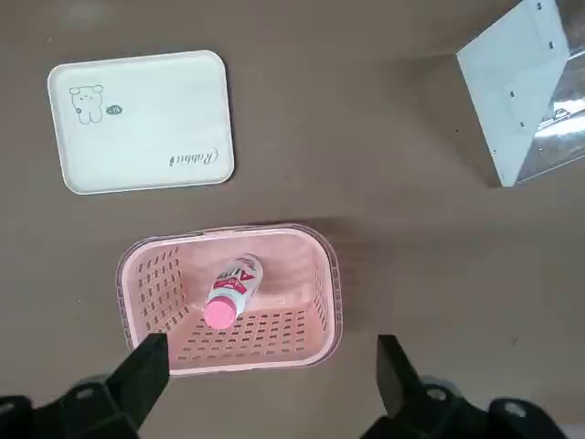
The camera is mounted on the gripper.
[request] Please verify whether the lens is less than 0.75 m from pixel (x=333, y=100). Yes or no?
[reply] yes
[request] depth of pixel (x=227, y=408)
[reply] 0.68 m
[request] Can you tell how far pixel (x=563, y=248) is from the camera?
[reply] 0.62 m
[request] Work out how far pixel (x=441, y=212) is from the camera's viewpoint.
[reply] 0.62 m
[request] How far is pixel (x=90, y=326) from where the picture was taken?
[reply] 0.67 m
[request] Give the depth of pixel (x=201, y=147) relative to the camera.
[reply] 0.61 m
